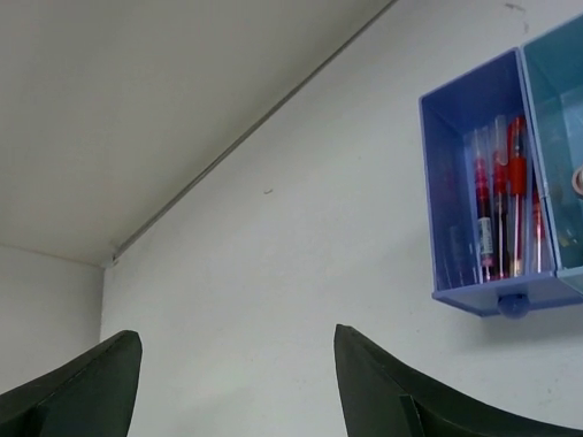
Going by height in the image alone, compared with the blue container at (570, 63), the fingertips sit lower.
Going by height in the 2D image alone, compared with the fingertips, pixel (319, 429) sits lower.
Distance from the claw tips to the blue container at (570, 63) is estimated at 32.3 centimetres.
